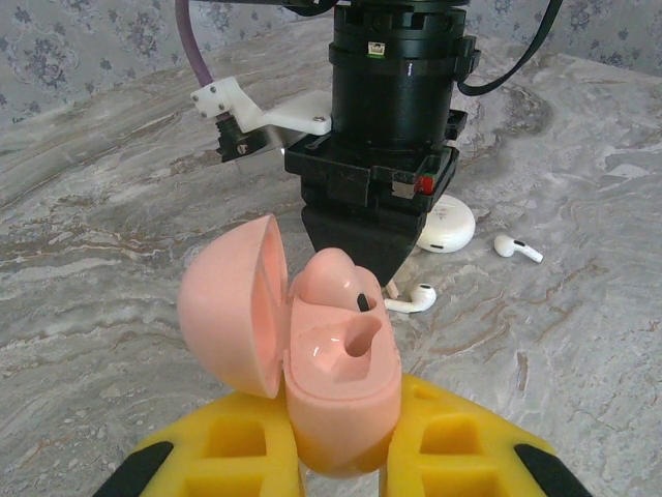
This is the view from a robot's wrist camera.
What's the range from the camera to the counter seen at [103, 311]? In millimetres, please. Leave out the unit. 250
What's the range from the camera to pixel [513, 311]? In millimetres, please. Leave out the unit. 248
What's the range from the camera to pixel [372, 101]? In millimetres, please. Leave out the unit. 175
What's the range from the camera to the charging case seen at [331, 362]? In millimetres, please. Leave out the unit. 74
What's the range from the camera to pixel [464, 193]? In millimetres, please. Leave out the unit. 328
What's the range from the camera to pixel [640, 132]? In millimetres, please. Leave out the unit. 392
